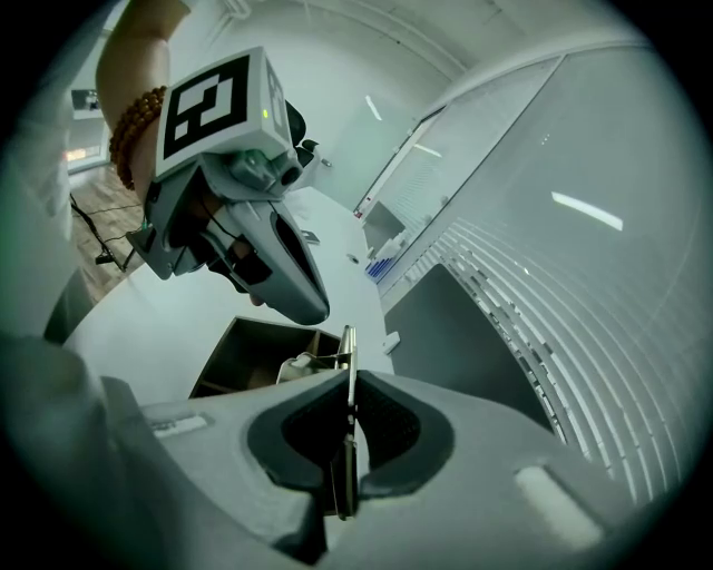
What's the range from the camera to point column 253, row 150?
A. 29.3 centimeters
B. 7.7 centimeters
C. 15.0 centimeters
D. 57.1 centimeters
B

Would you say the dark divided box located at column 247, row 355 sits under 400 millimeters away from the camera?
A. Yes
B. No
A

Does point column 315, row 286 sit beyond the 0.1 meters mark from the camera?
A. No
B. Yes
B

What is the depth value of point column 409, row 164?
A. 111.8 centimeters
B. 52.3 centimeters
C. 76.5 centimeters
A

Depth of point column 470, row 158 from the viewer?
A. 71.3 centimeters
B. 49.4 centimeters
B

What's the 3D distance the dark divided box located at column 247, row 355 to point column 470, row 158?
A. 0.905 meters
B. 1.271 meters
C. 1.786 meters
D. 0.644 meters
A

